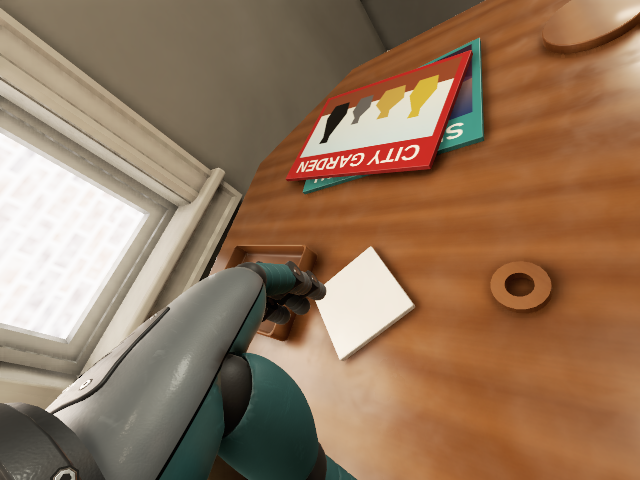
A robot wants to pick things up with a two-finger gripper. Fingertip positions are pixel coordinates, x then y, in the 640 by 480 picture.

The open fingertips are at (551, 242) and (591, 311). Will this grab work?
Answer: No

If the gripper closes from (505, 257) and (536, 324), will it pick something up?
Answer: Yes

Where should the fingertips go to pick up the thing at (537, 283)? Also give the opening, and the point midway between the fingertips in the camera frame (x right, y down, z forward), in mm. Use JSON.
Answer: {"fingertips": [[481, 298], [564, 276]], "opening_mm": 65, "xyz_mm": [173, 42, 266]}

